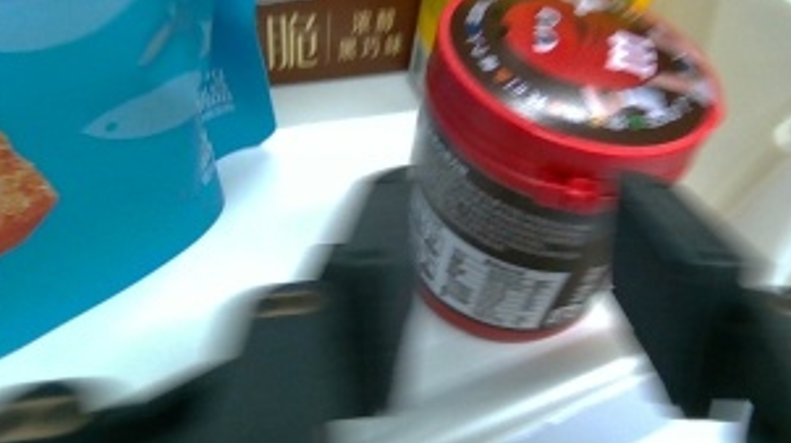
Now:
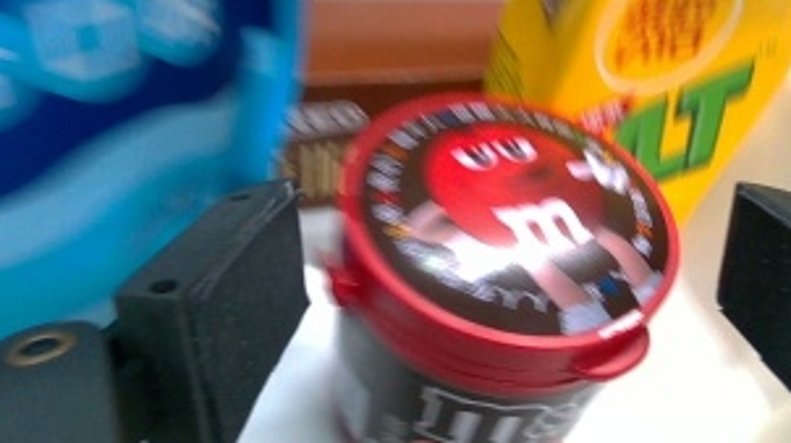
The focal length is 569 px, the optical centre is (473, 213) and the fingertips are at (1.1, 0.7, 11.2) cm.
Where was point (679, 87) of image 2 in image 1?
out of view
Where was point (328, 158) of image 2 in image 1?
[287, 25]
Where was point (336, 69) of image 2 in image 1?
out of view
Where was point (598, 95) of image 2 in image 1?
out of view
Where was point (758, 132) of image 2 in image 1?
out of view
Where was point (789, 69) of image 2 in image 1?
out of view
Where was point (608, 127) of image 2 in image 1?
out of view
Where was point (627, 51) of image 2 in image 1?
out of view
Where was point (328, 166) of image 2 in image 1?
[287, 33]
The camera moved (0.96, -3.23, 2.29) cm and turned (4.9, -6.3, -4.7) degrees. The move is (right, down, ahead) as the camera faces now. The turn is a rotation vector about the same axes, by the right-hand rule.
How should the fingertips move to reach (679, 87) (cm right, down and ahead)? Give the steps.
Same point in image 1: out of view, so can't triangulate
Depth ≈ 13.7 cm
Right of the camera = (x − centre x) × depth / focal length = (679 − 473) × 13.7 / 569 = 5.0 cm
Down from the camera = (y − centre y) × depth / focal length = (87 − 213) × 13.7 / 569 = -3.0 cm
Offset = (right, down, depth) − fingertips = (5.0, -3.0, 13.7) − (1.1, 0.7, 11.2) = (3.9, -3.7, 2.5) cm
Between the fingers? no
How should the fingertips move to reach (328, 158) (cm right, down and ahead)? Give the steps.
Same point in image 1: (287, 25)
Lens distortion: small
Without the rotation = (287, 25) rotated by (-4.9, 6.3, 4.7) degrees = (371, 71)
Parallax in y = 71 − 158 = -87 px
Pixels from centre = 71 − 213 = -142 px
Depth = (focal length × move down − pixels from centre × move ahead) / parallax = (569 × (-3.23) − (-142) × 2.29) / (-87) = (-1837.87 − (-325.18)) / (-87) = -1512.69 / (-87) = 17.4 cm
Right of the camera = (x − centre x) × depth / focal length = (328 − 473) × 17.4 / 569 = -4.4 cm
Down from the camera = (y − centre y) × depth / focal length = (158 − 213) × 17.4 / 569 = -1.7 cm
Offset = (right, down, depth) − fingertips = (-4.4, -1.7, 17.4) − (1.1, 0.7, 11.2) = (-5.5, -2.4, 6.2) cm
Between the fingers? no
